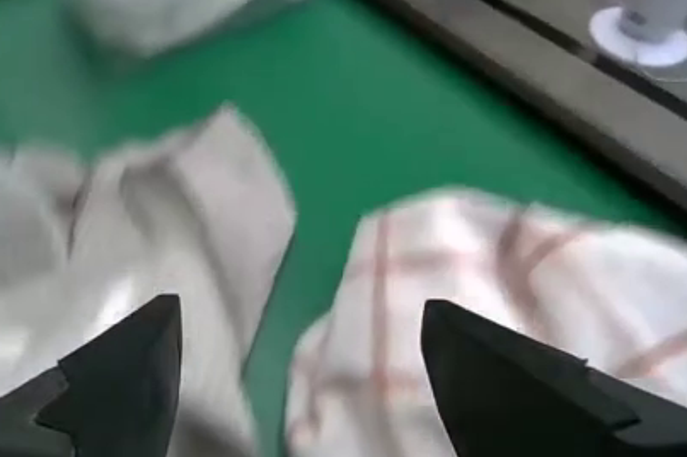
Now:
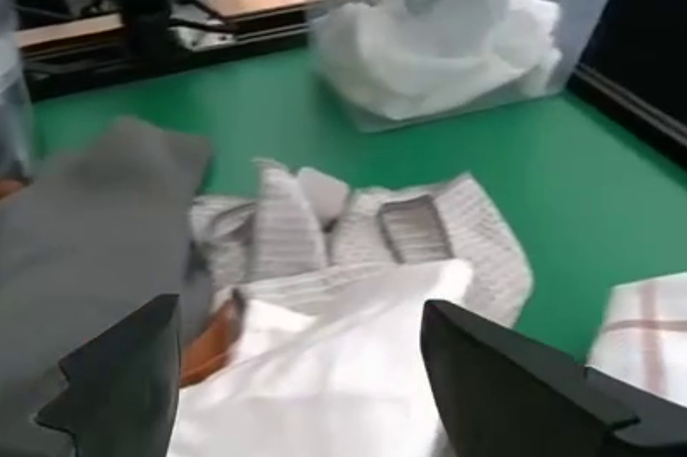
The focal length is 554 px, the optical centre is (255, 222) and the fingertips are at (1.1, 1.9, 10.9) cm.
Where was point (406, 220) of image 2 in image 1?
[153, 181]
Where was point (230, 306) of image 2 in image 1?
out of view
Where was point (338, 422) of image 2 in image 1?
out of view
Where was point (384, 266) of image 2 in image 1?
[128, 245]
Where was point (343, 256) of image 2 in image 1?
[84, 241]
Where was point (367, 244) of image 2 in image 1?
[111, 220]
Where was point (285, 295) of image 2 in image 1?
[13, 310]
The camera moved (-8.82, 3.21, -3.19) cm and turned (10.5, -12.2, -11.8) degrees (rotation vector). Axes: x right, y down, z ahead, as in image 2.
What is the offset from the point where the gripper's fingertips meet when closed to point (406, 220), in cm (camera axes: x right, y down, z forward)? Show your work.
Same point in image 1: (153, 181)
Lens distortion: small
Corrected for the turn = (153, 181) rotated by (-10.5, 12.2, 11.8) degrees = (272, 275)
Parallax in x = 272 - 406 = -134 px
Pixels from centre = 272 - 255 = 17 px
Depth = (focal length * move right - pixels from centre * move ahead) / parallax = (554 * (-8.82) - 17 * (-3.19)) / (-134) = (-4886.28 - (-54.23)) / (-134) = -4832.05 / (-134) = 36.1 cm
Right of the camera = (x - centre x) * depth / focal length = (406 - 255) * 36.1 / 554 = 9.8 cm
Down from the camera = (y - centre y) * depth / focal length = (220 - 222) * 36.1 / 554 = -0.1 cm
From the fingertips = (right, down, depth) - fingertips = (9.8, -0.1, 36.1) - (1.1, 1.9, 10.9) = (8.7, -2.0, 25.2) cm
Is that point where the fingertips would close? no
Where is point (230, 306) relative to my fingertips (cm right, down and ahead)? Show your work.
Same point in image 1: out of view, so can't triangulate
Depth ≈ 31.4 cm
Right of the camera = (x - centre x) * depth / focal length = (230 - 255) * 31.4 / 554 = -1.4 cm
Down from the camera = (y - centre y) * depth / focal length = (306 - 222) * 31.4 / 554 = 4.8 cm
From the fingertips = (right, down, depth) - fingertips = (-1.4, 4.8, 31.4) - (1.1, 1.9, 10.9) = (-2.5, 2.9, 20.5) cm
Is that point where the fingertips would close? no
